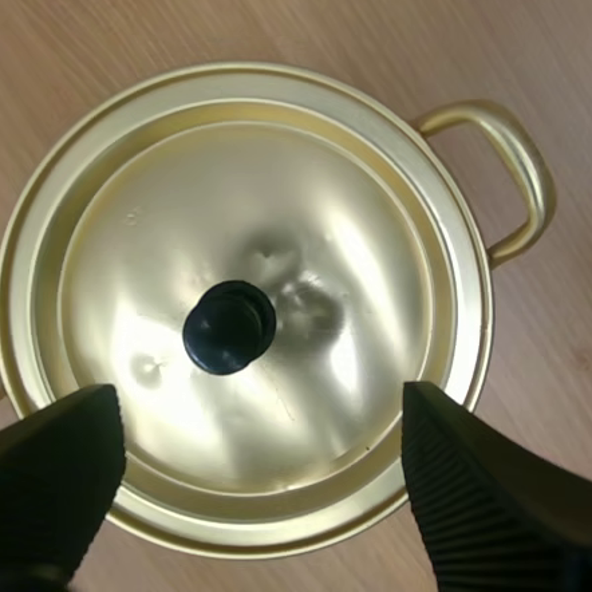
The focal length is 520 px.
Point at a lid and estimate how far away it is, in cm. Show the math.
Pixel: (268, 202)
Edges: (17, 203), (482, 385)
Span in pixels = √((482 - 17)² + (385 - 203)²) = 499 px
Actual span ≈ 17.1 cm
Depth = focal length × actual span / span in pixels = 520 × 17.1 / 499 = 17.8 cm
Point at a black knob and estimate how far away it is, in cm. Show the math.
Pixel: (229, 330)
Edges: (199, 298), (258, 357)
Span in pixels = √((258 - 199)² + (357 - 298)²) = 83 px
Actual span ≈ 2.5 cm
Depth = focal length × actual span / span in pixels = 520 × 2.5 / 83 = 15.7 cm
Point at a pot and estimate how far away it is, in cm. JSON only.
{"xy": [10, 271], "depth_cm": 18.0}
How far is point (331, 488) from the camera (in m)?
0.184
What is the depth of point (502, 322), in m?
0.248
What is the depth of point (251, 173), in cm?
18.2
